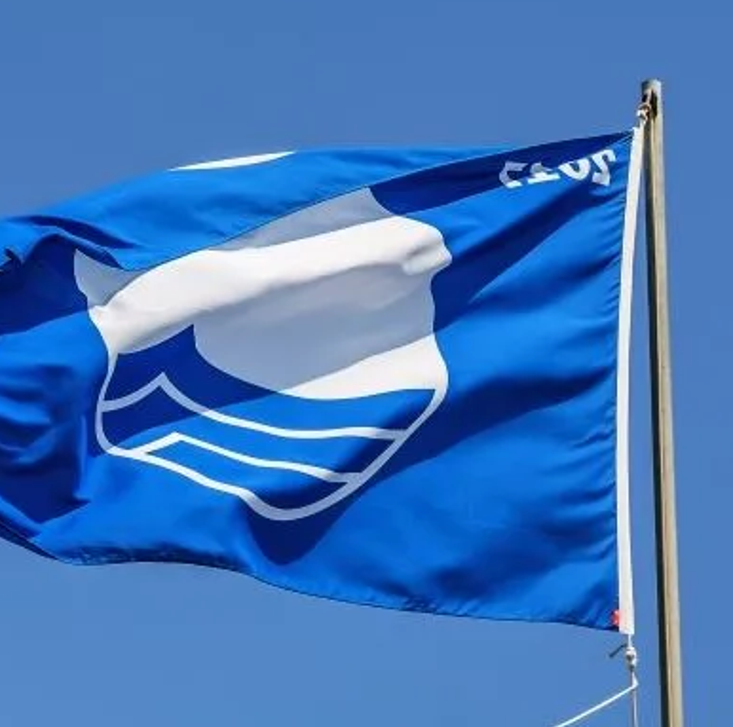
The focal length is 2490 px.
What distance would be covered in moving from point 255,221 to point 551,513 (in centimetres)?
158

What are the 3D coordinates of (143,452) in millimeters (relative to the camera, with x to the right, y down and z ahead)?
(-705, 282, 7870)

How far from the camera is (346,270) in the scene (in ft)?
27.3

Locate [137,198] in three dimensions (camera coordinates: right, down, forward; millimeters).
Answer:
(-773, -558, 8437)

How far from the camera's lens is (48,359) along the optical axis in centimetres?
805

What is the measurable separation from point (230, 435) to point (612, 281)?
1338 mm

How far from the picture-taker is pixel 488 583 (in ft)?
24.6

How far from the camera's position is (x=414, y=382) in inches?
314

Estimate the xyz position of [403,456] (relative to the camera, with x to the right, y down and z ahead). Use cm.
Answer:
(12, 29, 774)

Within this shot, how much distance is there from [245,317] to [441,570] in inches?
50.4

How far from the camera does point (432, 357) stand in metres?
8.04

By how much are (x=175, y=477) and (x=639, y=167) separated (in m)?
1.83

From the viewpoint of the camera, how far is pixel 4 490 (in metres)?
7.72

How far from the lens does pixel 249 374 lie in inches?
320

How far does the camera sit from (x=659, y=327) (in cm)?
773

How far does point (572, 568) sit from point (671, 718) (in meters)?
0.73

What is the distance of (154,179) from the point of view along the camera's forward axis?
8501 mm

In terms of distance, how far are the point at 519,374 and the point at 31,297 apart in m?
1.63
